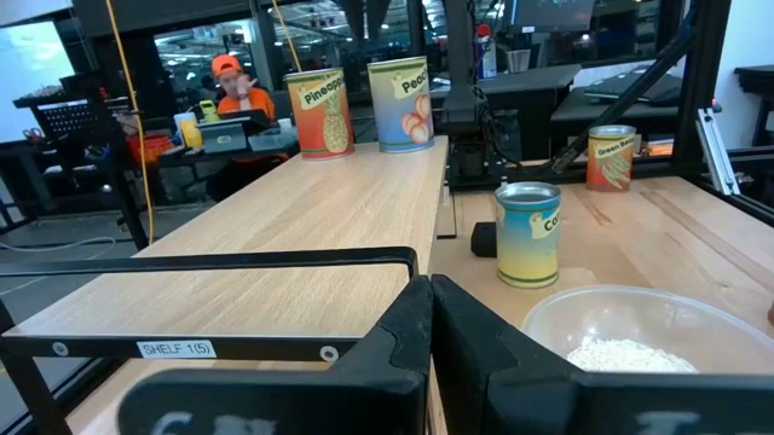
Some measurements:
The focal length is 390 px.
Input: what depth is the pineapple can @ (316,86) at
[m] Format: JSON
Output: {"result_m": 0.436}
Input: The pineapple can @ (316,86) on the left side of the tool? Format: JSON
Output: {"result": true}
Input: Need the vertical delta between the gripper's pointing axis and the pineapple can @ (316,86) in gripper coordinates. [m] Format: JSON Count up as positive.
Output: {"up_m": 0.048}
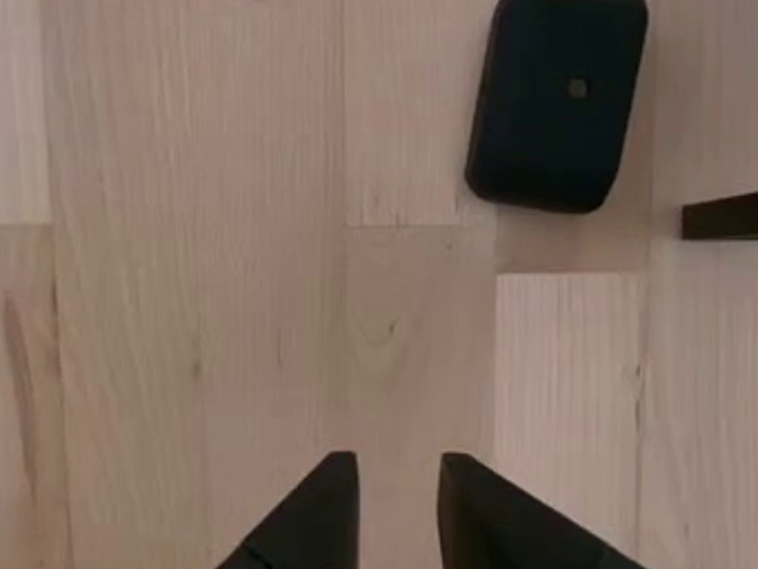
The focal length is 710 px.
Input: what depth is the small black block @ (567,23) at
[m] Format: JSON
Output: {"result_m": 0.196}
Input: The small black block on the left side of the tool? Format: JSON
Output: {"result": false}
Input: Need the vertical delta between the gripper's pointing axis and the small black block in gripper coordinates. [m] Format: JSON Count up as positive.
Output: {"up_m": 0.073}
